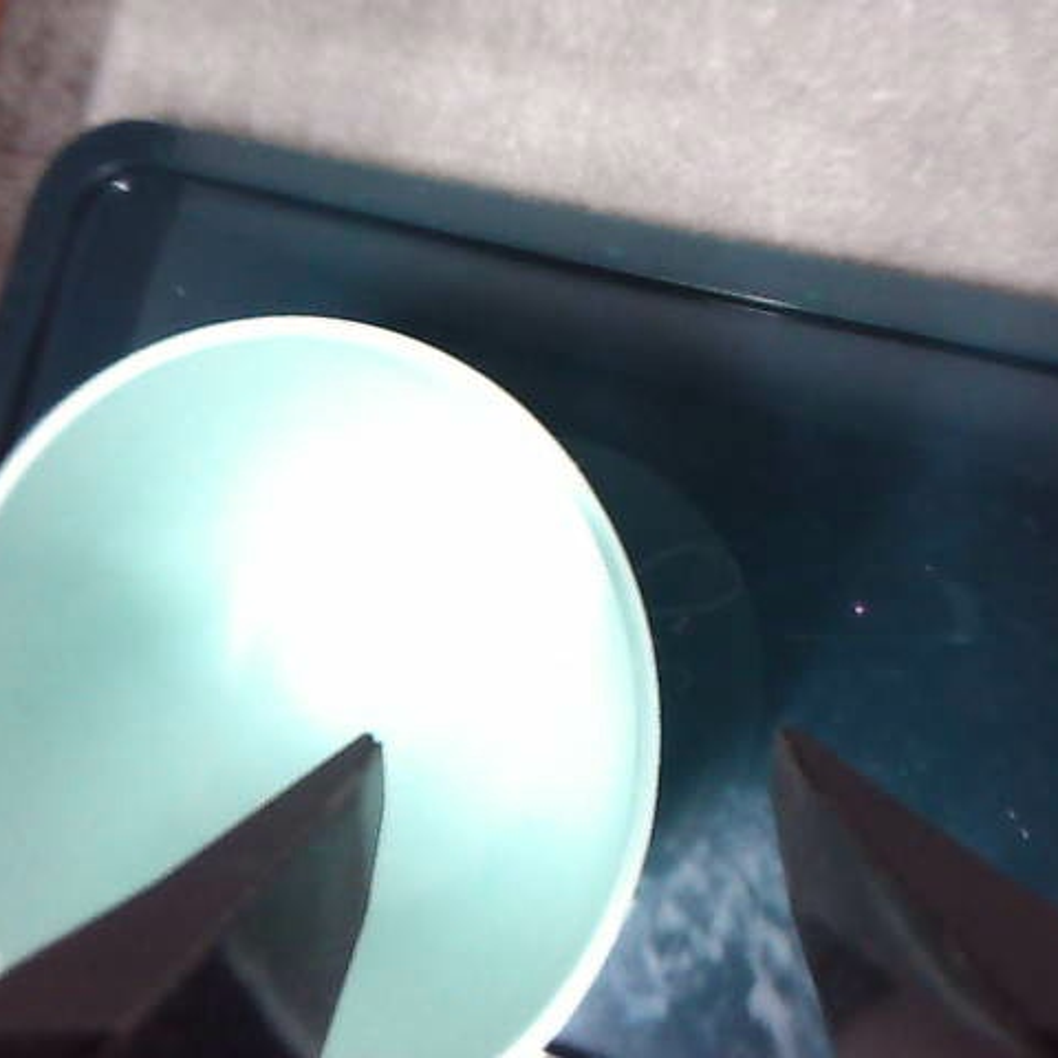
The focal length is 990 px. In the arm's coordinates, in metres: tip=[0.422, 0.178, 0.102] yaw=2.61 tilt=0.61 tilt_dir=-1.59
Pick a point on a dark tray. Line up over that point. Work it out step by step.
Dark tray: pixel (935, 523)
Where the gripper would land: (631, 751)
Offset right in the picture ≈ 0.045 m
Offset up in the picture ≈ 0.038 m
Picture right, in the arm's axes = (cos(yaw), sin(yaw)) = (cos(2.61), sin(2.61)) = (-0.862, 0.507)
Picture up, in the arm's axes = (-sin(yaw), cos(yaw)) = (-0.507, -0.862)
Move = offset right · picture right + offset up · picture up = 0.045 · (-0.862, 0.507) + 0.038 · (-0.507, -0.862) = (-0.058, -0.010) m
New position = tip + move = (0.422, 0.178) + (-0.058, -0.010) = (0.364, 0.168) m
Distance to move = √((-0.058)² + (-0.010)²) = 0.059 m
Lined up already (within 0.02 m)? 0.059 ≥ 0.02, so no
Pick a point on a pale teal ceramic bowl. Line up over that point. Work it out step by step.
Pale teal ceramic bowl: pixel (287, 534)
Where the gripper would land: (631, 751)
Offset right in the picture ≈ -0.074 m
Offset up in the picture ≈ 0.038 m
Picture right, in the arm's axes = (cos(yaw), sin(yaw)) = (cos(2.61), sin(2.61)) = (-0.862, 0.507)
Picture up, in the arm's axes = (-sin(yaw), cos(yaw)) = (-0.507, -0.862)
Move = offset right · picture right + offset up · picture up = -0.074 · (-0.862, 0.507) + 0.038 · (-0.507, -0.862) = (0.045, -0.070) m
New position = tip + move = (0.422, 0.178) + (0.045, -0.070) = (0.467, 0.108) m
Distance to move = √(0.045² + (-0.070)²) = 0.083 m
Lined up already (within 0.02 m)? 0.083 ≥ 0.02, so no
